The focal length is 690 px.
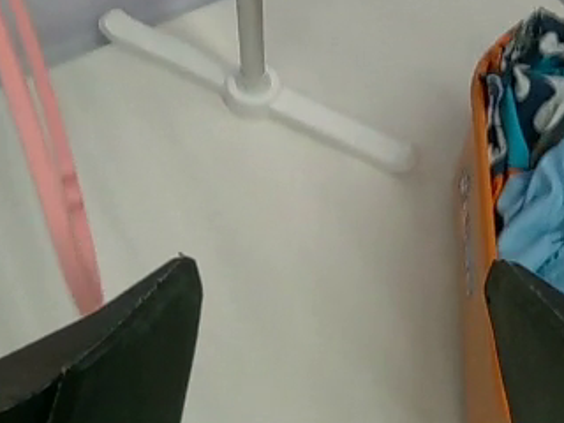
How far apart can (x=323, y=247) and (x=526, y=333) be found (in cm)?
53.0

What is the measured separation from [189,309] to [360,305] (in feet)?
1.612

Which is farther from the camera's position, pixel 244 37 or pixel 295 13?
pixel 295 13

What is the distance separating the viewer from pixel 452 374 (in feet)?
1.936

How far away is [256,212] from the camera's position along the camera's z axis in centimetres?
66.7

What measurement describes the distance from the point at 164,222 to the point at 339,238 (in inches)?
6.47

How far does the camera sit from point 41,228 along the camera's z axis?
25.83 inches

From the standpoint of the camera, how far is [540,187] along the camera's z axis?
48.8cm

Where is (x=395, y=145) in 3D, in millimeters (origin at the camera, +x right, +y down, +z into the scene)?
(117, -68, 696)

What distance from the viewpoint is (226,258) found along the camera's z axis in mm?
643

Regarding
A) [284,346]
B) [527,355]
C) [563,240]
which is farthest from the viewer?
[284,346]

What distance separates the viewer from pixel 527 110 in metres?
0.540

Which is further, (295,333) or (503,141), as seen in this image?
(295,333)

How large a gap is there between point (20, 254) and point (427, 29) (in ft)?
1.644

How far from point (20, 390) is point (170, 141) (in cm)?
63.3

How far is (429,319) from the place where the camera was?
2.019 feet

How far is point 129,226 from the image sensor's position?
2.158 feet

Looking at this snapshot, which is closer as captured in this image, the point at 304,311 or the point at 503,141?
the point at 503,141

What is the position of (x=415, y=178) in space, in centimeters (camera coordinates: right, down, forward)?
(13.6, -3.3, 68.9)

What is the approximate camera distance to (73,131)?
0.708 metres

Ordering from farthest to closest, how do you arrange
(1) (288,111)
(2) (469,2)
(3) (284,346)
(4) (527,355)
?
(2) (469,2)
(1) (288,111)
(3) (284,346)
(4) (527,355)

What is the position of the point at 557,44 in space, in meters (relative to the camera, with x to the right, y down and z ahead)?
(0.226, -0.137, 0.539)

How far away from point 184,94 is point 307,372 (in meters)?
0.323
